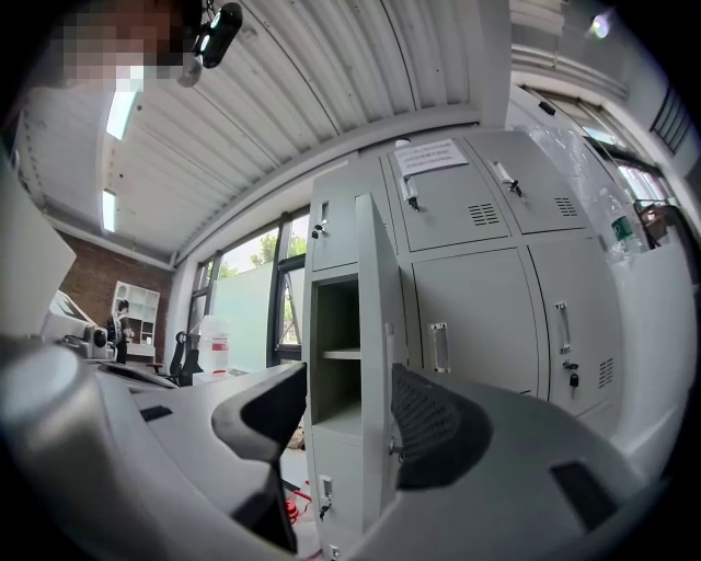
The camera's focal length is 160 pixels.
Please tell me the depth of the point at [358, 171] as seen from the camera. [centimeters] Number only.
54.4

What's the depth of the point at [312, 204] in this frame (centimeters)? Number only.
59.2

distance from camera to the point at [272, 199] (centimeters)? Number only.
158.0

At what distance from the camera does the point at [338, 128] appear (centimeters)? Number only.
117.6

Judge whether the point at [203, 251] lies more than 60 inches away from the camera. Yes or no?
Yes

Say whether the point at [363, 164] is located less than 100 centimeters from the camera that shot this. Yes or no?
Yes

